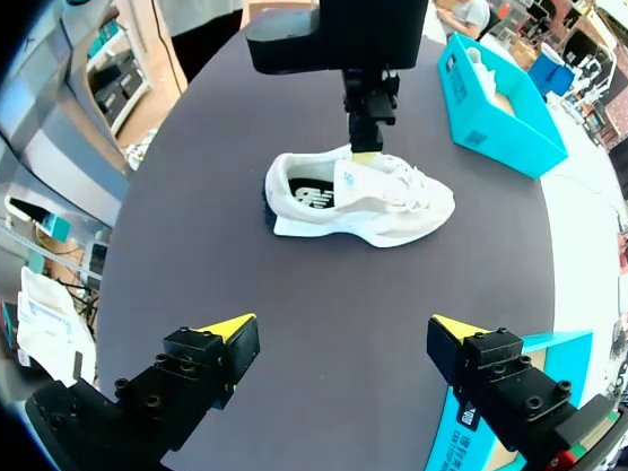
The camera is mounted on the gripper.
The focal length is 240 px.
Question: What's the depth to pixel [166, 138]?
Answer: About 400 millimeters

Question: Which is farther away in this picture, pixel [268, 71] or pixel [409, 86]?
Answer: Pixel [409, 86]

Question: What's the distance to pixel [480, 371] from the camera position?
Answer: About 54 millimeters

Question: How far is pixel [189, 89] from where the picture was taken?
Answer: About 443 millimeters

